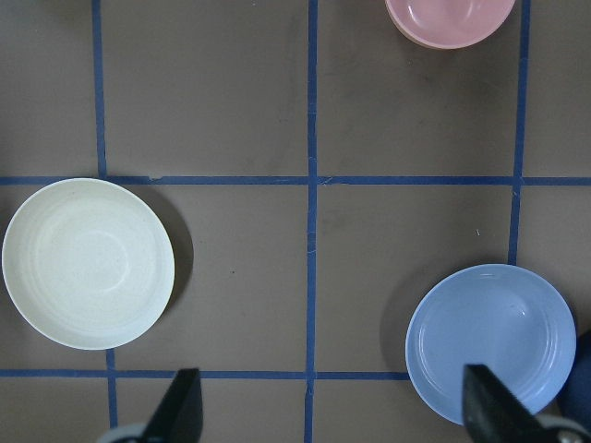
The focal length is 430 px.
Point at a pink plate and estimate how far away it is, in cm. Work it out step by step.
Location: (436, 23)
Endpoints: (395, 24), (500, 24)
Apparent size = 500 - 395 = 105 px
Physical size ≈ 10.5 cm
Distance from the camera = focal length × physical size / apparent size = 430 × 10.5 / 105 = 43.0 cm
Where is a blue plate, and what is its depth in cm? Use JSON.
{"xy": [497, 316], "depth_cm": 51.4}
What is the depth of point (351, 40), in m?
0.48
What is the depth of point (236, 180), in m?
0.50
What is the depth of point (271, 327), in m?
0.53
